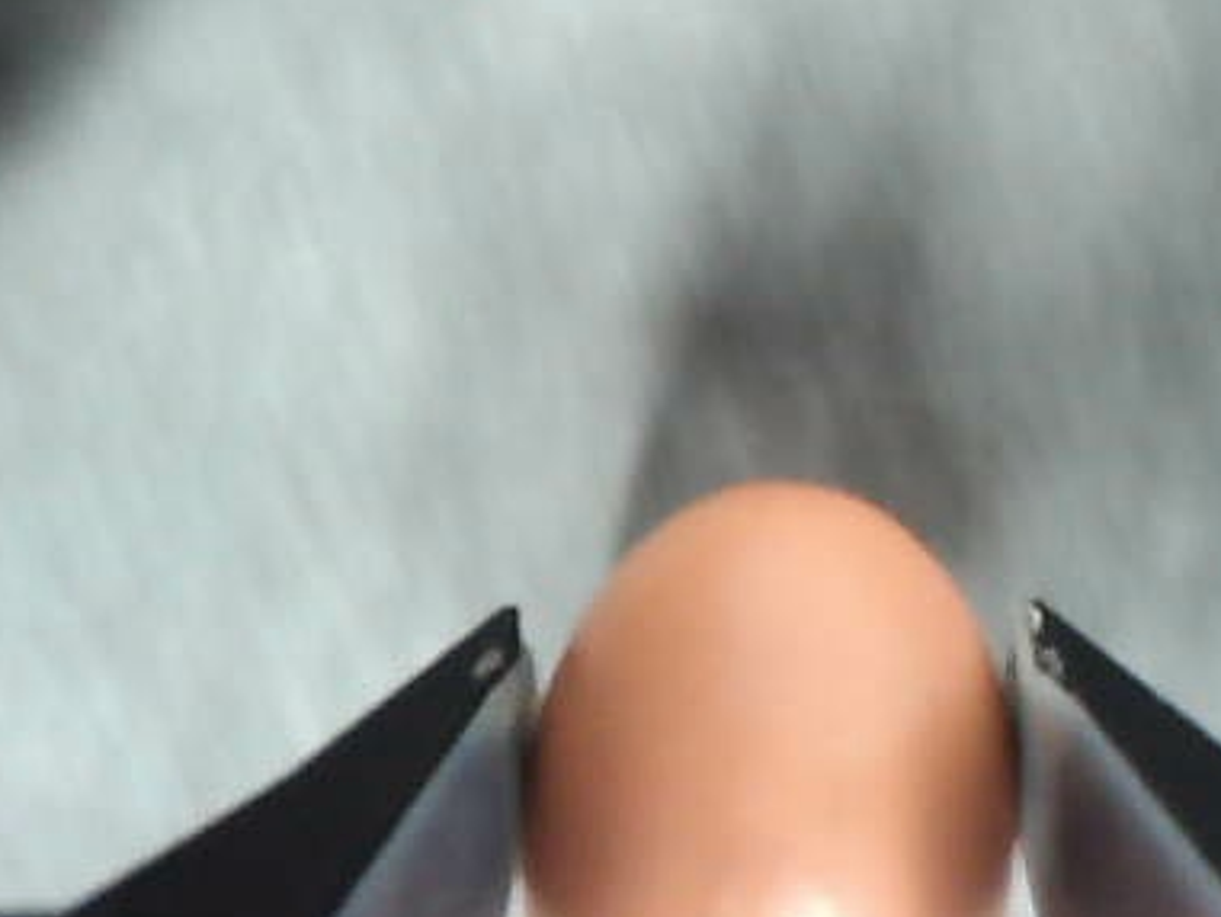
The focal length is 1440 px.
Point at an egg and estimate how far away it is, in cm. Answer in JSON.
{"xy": [770, 771], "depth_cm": 10.3}
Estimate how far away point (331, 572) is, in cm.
15.4
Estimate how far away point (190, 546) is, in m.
0.156
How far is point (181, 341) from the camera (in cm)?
15.4
